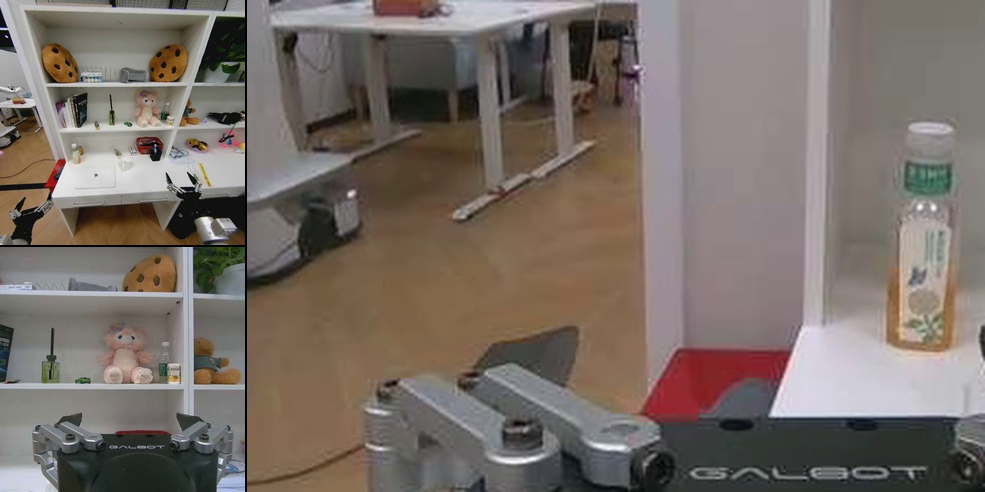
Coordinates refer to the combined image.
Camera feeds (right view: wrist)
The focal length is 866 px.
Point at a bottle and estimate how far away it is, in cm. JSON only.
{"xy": [925, 267], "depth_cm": 75.9}
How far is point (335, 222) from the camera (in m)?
2.943
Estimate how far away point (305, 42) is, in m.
4.250
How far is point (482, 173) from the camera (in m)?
3.808
